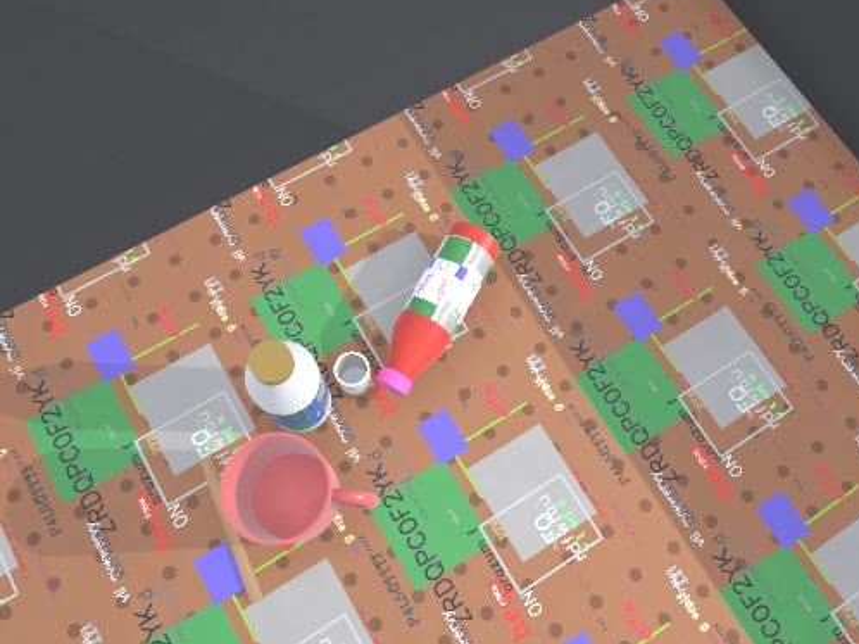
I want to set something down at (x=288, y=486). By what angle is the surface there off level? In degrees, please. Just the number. 0
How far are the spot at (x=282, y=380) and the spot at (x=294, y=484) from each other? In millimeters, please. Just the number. 157
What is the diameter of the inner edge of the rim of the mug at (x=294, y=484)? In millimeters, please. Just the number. 75
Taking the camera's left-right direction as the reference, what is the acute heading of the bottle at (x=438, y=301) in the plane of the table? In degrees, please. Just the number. 61
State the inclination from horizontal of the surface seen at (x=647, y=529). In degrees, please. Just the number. 0
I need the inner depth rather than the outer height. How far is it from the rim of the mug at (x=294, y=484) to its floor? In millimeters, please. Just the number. 100
